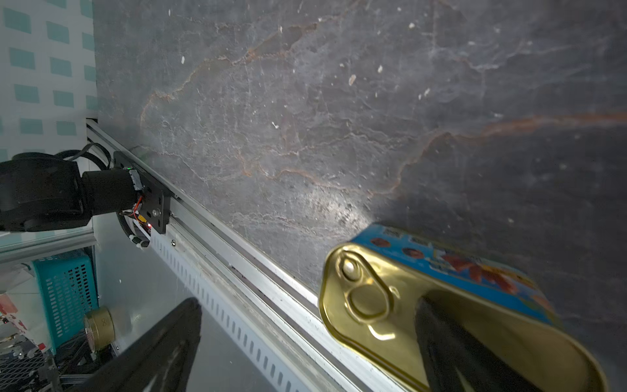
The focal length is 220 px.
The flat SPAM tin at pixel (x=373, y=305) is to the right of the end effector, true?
Yes
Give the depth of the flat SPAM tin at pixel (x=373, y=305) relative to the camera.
4.2 in
